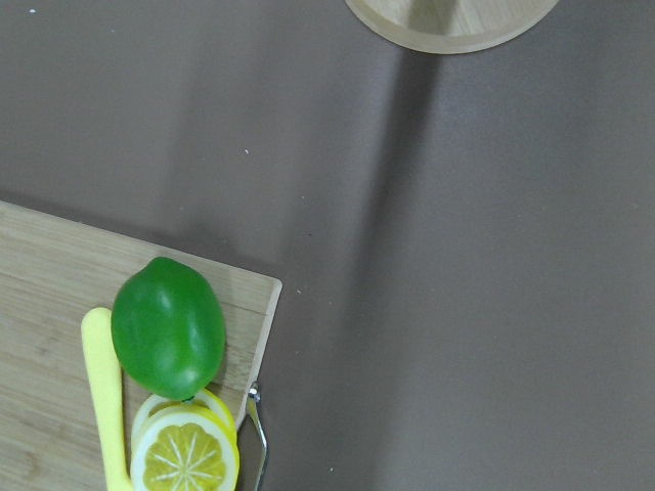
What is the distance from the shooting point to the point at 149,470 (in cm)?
24.9

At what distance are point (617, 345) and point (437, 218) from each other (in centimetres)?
11.8

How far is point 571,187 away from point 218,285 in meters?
0.21

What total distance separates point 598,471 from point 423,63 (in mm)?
248

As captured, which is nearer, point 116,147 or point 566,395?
point 566,395

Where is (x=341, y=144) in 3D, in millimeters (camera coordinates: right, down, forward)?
(8, -60, 285)

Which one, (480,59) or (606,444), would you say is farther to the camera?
(480,59)

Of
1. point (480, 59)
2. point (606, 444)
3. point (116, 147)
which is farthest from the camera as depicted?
point (116, 147)

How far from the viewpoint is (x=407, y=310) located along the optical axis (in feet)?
0.89

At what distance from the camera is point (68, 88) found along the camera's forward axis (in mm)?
311

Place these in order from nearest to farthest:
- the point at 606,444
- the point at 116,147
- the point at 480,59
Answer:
the point at 606,444, the point at 480,59, the point at 116,147

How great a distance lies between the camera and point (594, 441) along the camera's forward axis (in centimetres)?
25.4

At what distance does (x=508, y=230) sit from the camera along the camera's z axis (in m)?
0.27

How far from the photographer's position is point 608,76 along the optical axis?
27.0cm

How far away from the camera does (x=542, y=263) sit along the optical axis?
0.27 m

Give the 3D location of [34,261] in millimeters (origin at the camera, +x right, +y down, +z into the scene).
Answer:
(-178, 10, 285)

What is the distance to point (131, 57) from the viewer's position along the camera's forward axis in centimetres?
30.7

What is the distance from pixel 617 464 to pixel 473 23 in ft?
0.84

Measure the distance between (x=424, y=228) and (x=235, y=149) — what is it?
4.90 inches

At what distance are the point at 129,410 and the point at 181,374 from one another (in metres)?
0.07

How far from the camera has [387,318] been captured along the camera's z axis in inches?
10.73

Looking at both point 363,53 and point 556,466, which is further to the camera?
point 363,53

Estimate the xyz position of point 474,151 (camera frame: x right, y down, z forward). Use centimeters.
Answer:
(8.5, -5.4, 27.5)
